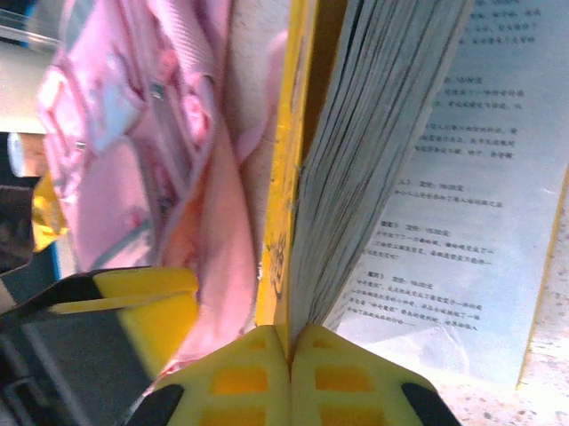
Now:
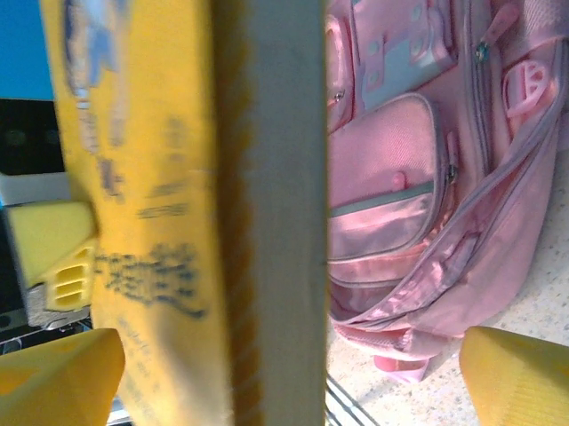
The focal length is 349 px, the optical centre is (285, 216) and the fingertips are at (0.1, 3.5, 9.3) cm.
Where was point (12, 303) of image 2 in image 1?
out of view
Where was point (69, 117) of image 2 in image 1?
out of view
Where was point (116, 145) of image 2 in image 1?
out of view
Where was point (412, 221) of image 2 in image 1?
[144, 259]
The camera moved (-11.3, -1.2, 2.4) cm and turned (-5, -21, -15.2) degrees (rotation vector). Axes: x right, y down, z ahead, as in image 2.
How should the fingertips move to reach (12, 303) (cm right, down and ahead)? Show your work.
Same point in image 1: out of view, so can't triangulate
Depth ≈ 17.5 cm
Right of the camera ≈ -13.9 cm
Down from the camera ≈ 4.5 cm
Offset = (right, down, depth) - fingertips = (-13.9, 4.5, 17.5) - (0.1, 3.5, 9.3) = (-14.0, 1.0, 8.2) cm
If I closed now, would that point be between the fingertips? no
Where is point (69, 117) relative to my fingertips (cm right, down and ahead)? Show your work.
Same point in image 1: out of view, so can't triangulate
Depth ≈ 14.7 cm
Right of the camera = (x - centre x) · depth / focal length = (69 - 285) · 14.7 / 349 = -9.1 cm
Down from the camera = (y - centre y) · depth / focal length = (117 - 216) · 14.7 / 349 = -4.2 cm
Offset = (right, down, depth) - fingertips = (-9.1, -4.2, 14.7) - (0.1, 3.5, 9.3) = (-9.2, -7.7, 5.4) cm
If I closed now, would that point be between the fingertips? no
